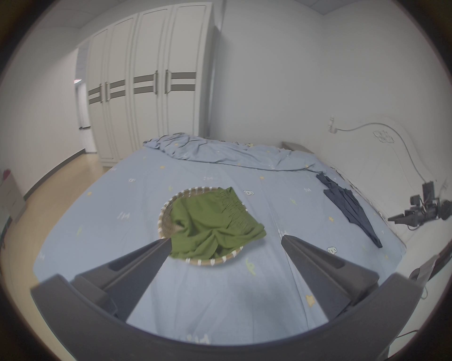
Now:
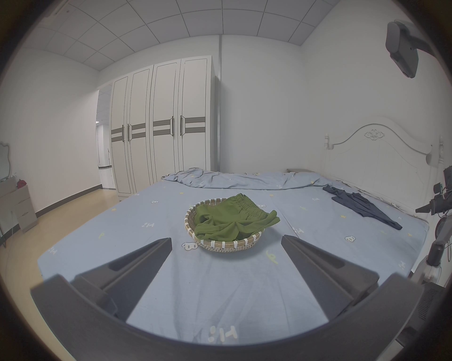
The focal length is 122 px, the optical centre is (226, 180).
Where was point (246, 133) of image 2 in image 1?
[243, 95]
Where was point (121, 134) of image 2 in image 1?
[99, 94]
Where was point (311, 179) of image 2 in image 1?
[306, 162]
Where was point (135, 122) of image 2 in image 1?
[113, 80]
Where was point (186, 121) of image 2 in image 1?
[173, 77]
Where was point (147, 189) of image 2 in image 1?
[126, 161]
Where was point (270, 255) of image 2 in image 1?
[249, 264]
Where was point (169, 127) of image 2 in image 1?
[152, 83]
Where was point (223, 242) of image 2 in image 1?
[199, 261]
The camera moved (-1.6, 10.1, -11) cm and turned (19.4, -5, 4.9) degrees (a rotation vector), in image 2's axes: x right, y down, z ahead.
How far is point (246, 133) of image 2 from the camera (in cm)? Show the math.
Match in image 1: (243, 95)
Lens distortion: too large to triangulate
Depth by eye ≈ 180.7 cm
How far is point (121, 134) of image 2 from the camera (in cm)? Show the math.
Match in image 1: (99, 94)
Lens distortion: too large to triangulate
Depth by eye ≈ 131.1 cm
